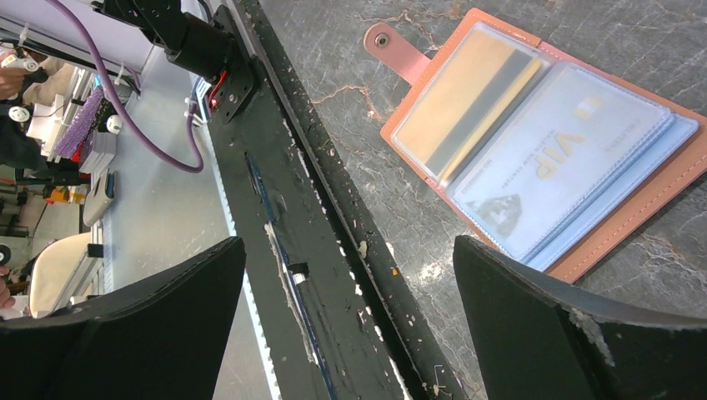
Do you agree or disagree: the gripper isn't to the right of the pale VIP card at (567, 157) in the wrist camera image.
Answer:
agree
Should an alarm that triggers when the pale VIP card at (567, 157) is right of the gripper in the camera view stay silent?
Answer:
no
